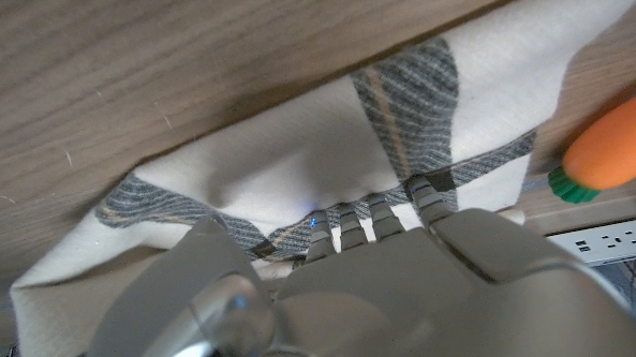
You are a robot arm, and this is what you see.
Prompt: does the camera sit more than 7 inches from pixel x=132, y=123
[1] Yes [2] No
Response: 2

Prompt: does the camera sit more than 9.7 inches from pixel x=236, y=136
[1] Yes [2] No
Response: 2

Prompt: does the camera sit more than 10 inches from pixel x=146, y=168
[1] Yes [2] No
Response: 2

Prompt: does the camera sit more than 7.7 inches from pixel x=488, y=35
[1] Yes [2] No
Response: 2

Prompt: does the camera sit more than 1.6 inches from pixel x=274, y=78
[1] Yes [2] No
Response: 1

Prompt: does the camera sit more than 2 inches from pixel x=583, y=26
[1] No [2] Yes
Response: 2

